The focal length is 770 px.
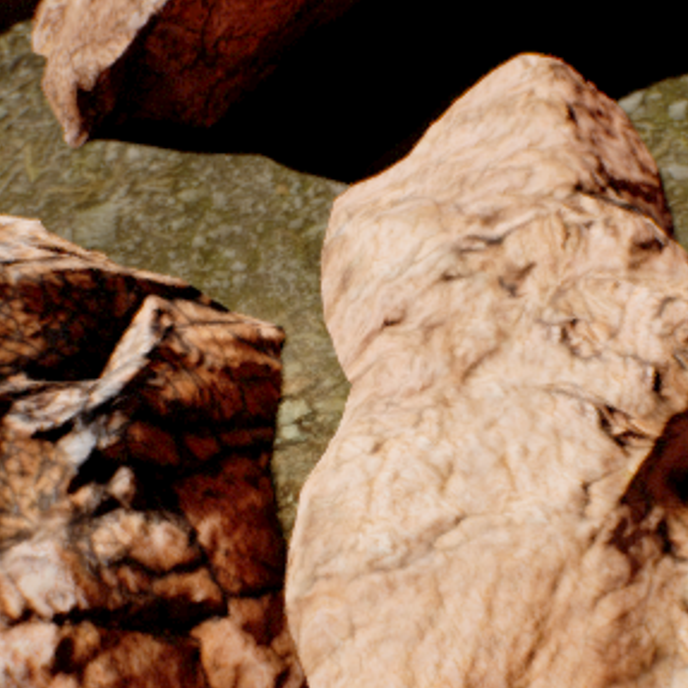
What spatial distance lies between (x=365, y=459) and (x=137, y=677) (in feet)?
20.4

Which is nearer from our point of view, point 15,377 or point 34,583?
point 34,583

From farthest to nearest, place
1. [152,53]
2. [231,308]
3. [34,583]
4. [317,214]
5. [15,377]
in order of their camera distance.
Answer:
[152,53], [317,214], [231,308], [15,377], [34,583]

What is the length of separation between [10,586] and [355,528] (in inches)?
253

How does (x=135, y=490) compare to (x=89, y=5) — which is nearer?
(x=135, y=490)

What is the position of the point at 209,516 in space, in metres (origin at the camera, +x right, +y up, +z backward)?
(-2.68, -3.51, -15.26)

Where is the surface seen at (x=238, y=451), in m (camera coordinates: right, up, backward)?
(-2.32, -2.44, -16.90)

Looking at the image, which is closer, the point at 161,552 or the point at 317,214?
the point at 161,552

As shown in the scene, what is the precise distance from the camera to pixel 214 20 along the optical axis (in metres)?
23.8

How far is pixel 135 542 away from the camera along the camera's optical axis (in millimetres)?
14072

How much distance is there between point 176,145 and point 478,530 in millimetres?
17032

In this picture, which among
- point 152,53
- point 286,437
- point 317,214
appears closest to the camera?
point 286,437

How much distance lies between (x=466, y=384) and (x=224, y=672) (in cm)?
773

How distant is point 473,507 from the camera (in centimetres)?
1528

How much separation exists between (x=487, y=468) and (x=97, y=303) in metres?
9.70

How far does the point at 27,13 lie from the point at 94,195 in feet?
31.6

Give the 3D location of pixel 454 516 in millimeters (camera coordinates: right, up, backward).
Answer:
(2212, -3486, -15057)

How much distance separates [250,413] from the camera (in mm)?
17931

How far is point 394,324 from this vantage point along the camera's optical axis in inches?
718

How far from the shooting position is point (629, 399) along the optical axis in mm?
15343

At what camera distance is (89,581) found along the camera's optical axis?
527 inches

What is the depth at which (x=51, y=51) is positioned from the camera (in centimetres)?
2866

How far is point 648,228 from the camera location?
1834 cm
